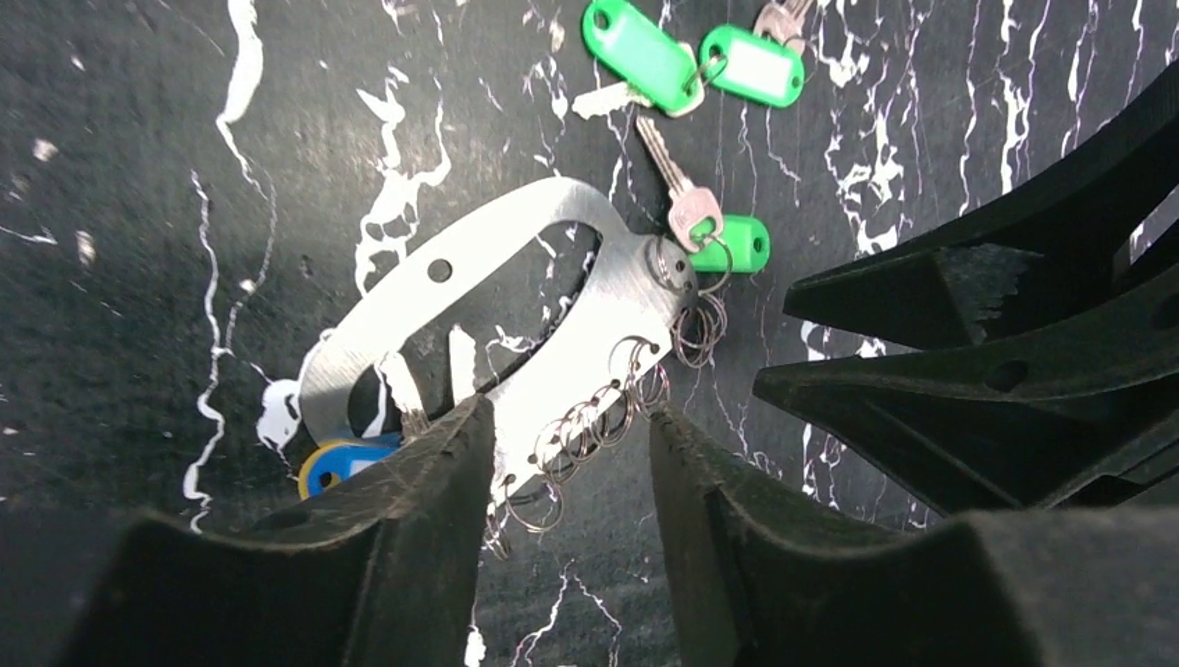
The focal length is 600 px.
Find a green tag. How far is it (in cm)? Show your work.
Pixel: (755, 68)
Opposite edges: (741, 95), (762, 39)
Apparent size = sqrt((762 - 741)**2 + (95 - 39)**2) = 60 px
Real size ~ 2.3 cm
Distance from the camera = focal length * real size / apparent size = 600 * 2.3 / 60 = 23.0 cm
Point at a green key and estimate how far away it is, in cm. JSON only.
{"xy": [747, 236], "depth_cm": 23.7}
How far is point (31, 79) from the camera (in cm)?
14.1
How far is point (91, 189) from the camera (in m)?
0.149
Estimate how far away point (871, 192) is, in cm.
27.2
